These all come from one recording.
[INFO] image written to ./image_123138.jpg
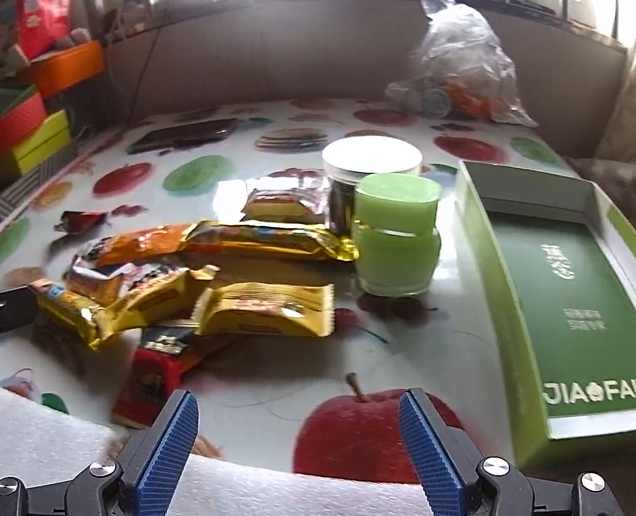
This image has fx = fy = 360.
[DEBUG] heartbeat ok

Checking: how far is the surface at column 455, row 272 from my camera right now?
234 mm
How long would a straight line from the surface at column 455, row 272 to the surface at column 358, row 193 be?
93 mm
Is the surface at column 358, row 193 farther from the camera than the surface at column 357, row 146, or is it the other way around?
the surface at column 357, row 146
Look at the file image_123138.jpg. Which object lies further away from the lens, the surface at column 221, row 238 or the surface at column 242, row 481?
the surface at column 221, row 238
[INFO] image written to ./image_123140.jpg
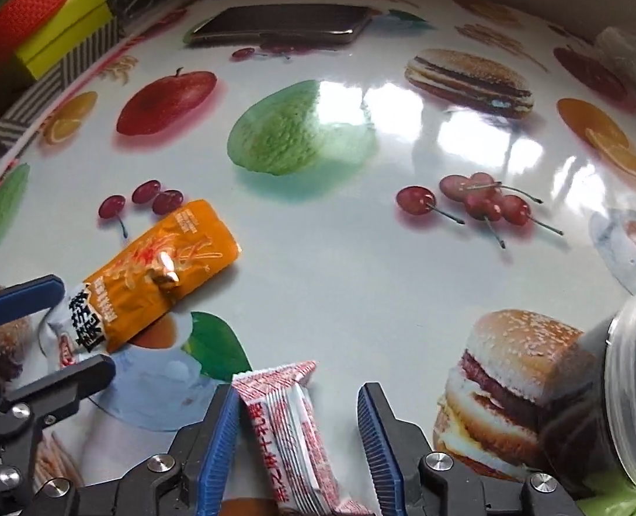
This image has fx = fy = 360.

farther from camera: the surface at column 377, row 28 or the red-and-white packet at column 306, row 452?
the surface at column 377, row 28
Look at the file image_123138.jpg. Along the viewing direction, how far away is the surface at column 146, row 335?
180 mm
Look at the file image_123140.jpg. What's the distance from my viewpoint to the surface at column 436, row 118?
199 mm
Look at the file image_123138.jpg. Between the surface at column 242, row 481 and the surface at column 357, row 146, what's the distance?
230 mm
